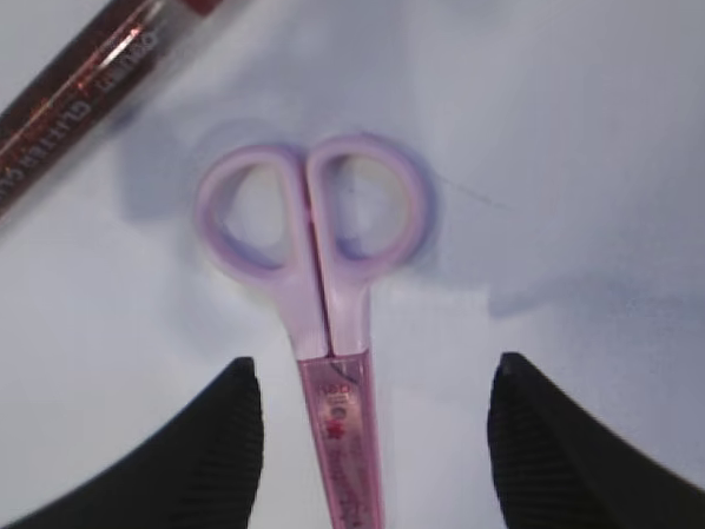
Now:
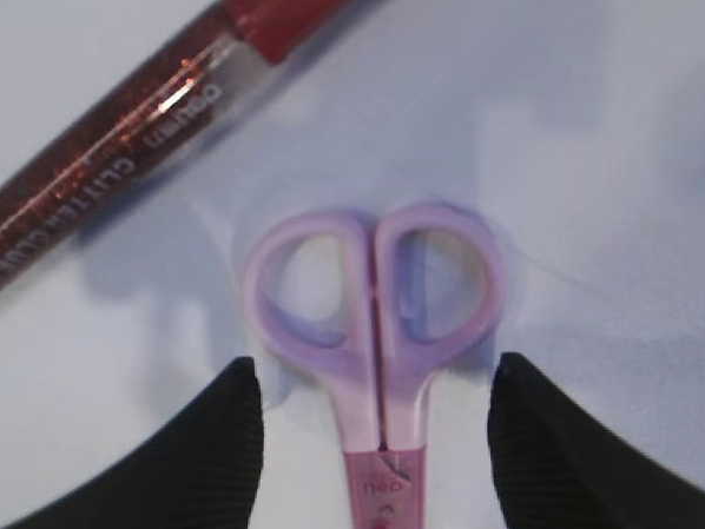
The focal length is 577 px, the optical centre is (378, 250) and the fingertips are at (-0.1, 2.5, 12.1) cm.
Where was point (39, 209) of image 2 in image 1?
[14, 150]
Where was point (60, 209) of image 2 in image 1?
[31, 149]
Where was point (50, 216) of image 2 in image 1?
[23, 156]
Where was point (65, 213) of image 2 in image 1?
[35, 153]
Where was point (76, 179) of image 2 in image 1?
[41, 122]
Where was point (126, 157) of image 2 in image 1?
[83, 100]
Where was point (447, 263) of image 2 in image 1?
[373, 187]
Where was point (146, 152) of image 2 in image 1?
[99, 96]
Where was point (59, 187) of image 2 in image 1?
[28, 130]
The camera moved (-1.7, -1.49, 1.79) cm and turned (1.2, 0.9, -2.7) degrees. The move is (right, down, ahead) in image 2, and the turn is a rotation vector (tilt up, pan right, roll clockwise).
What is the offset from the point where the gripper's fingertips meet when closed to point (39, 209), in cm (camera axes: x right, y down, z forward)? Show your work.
Same point in image 1: (14, 150)
Lens distortion: small
With the camera's turn undone = (14, 150) rotated by (-1.2, -0.9, 2.7) degrees = (7, 144)
Parallax in y = 144 - 209 = -65 px
Pixels from centre = 144 - 250 = -106 px
Depth = (focal length · move down - pixels from centre · move ahead) / parallax = (577 · (-1.49) - (-106) · 1.79) / (-65) = (-859.73 - (-189.74)) / (-65) = -669.99 / (-65) = 10.3 cm
Right of the camera = (x - centre x) · depth / focal length = (39 - 378) · 10.3 / 577 = -6.1 cm
Down from the camera = (y - centre y) · depth / focal length = (209 - 250) · 10.3 / 577 = -0.7 cm
Offset = (right, down, depth) - fingertips = (-6.1, -0.7, 10.3) - (-0.1, 2.5, 12.1) = (-6.0, -3.2, -1.8) cm
Between the fingers? no
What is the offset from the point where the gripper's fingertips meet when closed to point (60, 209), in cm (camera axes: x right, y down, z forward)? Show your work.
Same point in image 1: (31, 149)
Lens distortion: small
With the camera's turn undone = (31, 149) rotated by (-1.2, -0.9, 2.7) degrees = (25, 144)
Parallax in y = 144 - 209 = -65 px
Pixels from centre = 144 - 250 = -106 px
Depth = (focal length · move down - pixels from centre · move ahead) / parallax = (577 · (-1.49) - (-106) · 1.79) / (-65) = (-859.73 - (-189.74)) / (-65) = -669.99 / (-65) = 10.3 cm
Right of the camera = (x - centre x) · depth / focal length = (60 - 378) · 10.3 / 577 = -5.7 cm
Down from the camera = (y - centre y) · depth / focal length = (209 - 250) · 10.3 / 577 = -0.7 cm
Offset = (right, down, depth) - fingertips = (-5.7, -0.7, 10.3) - (-0.1, 2.5, 12.1) = (-5.6, -3.2, -1.8) cm
Between the fingers? no
